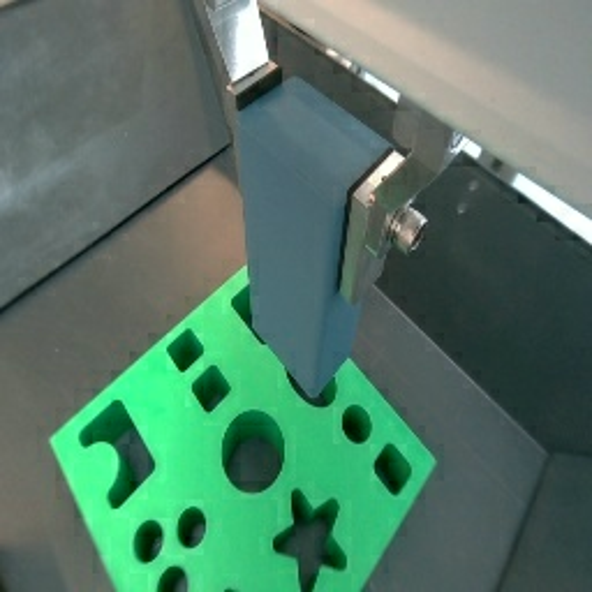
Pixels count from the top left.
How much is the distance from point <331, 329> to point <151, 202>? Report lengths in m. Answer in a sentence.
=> The vector from point <331, 329> to point <151, 202> has a length of 0.399 m.
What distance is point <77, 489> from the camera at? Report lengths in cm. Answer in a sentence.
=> Looking through the camera, point <77, 489> is about 27.8 cm away.
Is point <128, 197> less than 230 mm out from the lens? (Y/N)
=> N.
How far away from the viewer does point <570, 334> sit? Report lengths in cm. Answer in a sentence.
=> The depth of point <570, 334> is 31.5 cm.
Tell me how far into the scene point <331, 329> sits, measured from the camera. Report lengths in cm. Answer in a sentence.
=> The camera sees point <331, 329> at a depth of 15.7 cm.
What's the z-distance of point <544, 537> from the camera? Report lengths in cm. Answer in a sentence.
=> The estimated depth of point <544, 537> from the camera is 31.6 cm.
